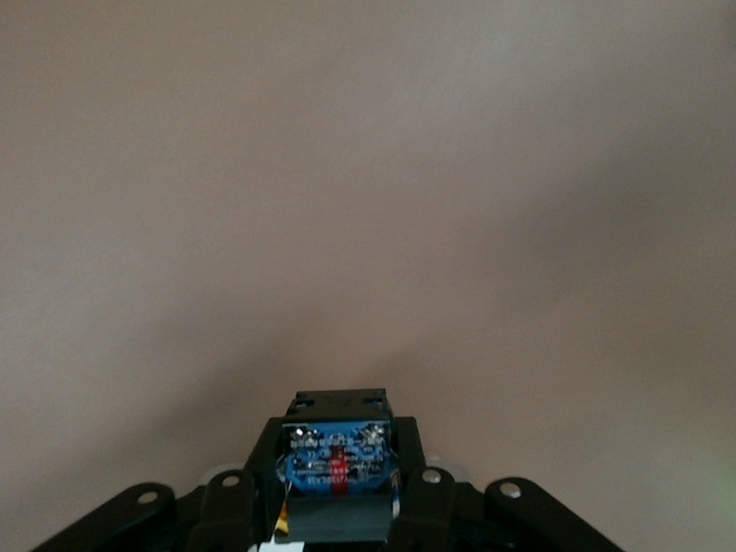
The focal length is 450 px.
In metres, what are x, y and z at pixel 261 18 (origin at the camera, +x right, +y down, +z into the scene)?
(-0.089, -0.210, 0.359)

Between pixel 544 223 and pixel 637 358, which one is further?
pixel 637 358

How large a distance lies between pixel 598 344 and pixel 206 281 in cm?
37.4

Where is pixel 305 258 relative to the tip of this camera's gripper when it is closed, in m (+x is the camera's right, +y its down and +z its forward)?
(-0.047, -0.077, 0.233)

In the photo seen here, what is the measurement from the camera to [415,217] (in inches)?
15.61

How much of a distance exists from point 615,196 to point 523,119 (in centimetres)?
11.2

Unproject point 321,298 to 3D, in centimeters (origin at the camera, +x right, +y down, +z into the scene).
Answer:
(-4.5, 1.9, 40.4)

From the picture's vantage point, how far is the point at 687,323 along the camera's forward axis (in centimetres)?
43.3

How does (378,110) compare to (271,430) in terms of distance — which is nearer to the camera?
(271,430)

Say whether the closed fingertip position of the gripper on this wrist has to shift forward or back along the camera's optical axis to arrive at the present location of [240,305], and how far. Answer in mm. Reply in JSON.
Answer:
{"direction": "forward", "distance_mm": 236}

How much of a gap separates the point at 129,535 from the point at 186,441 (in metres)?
0.36

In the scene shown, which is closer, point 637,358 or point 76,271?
point 76,271

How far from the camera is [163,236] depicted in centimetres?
38.5

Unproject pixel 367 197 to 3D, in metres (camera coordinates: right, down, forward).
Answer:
(-0.003, -0.071, 0.390)

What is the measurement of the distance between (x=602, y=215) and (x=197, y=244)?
0.37 meters

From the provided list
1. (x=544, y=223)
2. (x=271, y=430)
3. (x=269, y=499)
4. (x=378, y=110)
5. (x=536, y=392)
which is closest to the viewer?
(x=269, y=499)

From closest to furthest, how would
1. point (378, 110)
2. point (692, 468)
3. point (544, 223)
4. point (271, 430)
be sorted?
point (271, 430) < point (378, 110) < point (544, 223) < point (692, 468)

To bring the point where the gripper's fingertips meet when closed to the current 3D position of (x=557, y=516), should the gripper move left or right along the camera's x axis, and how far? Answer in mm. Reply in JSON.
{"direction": "right", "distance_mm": 52}

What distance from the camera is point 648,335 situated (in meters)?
0.43

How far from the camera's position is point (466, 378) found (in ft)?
1.40

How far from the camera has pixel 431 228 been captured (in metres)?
0.40

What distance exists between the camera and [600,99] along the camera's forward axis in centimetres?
38.8

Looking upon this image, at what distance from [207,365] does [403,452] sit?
1.049ft

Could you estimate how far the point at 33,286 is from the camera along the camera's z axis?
0.39 metres

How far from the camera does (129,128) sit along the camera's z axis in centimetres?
36.7

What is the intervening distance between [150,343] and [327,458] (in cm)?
32.3

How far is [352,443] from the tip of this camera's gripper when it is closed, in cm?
2.8
